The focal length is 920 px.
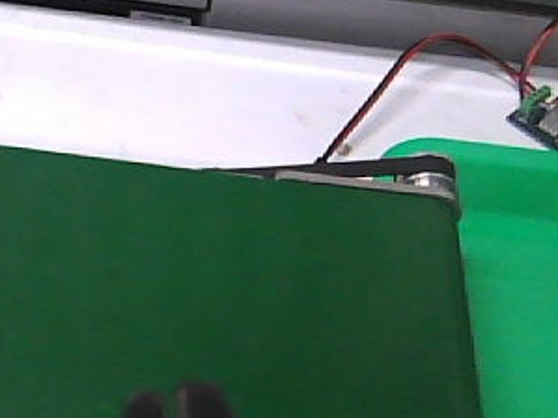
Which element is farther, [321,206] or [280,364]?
[321,206]

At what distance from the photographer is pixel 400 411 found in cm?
33.0

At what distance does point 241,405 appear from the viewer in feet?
1.054

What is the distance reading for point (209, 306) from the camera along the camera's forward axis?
1.135ft

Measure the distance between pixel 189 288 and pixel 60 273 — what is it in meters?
0.050

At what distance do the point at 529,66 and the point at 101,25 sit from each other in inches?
10.00

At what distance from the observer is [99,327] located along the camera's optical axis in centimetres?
33.1

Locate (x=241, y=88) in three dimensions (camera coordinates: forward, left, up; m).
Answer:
(0.530, 0.021, 0.069)

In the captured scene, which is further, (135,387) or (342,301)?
(342,301)

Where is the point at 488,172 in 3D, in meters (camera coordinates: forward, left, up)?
(0.478, -0.103, 0.018)

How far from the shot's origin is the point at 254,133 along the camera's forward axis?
0.507 meters

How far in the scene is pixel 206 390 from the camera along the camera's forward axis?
109 millimetres

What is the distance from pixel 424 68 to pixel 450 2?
0.040m

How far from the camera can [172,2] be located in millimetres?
558

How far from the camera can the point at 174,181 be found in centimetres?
38.3

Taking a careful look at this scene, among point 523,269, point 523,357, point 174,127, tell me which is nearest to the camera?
point 523,357

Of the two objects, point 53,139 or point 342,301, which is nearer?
point 342,301

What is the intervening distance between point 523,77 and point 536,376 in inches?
7.97

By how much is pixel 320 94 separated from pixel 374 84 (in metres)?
0.035

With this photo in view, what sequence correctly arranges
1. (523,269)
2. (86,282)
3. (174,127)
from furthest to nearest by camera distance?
(174,127) → (523,269) → (86,282)

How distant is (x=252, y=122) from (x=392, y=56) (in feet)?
0.356

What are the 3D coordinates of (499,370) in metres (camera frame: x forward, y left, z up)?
(0.428, -0.097, -0.072)

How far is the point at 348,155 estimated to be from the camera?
509 millimetres
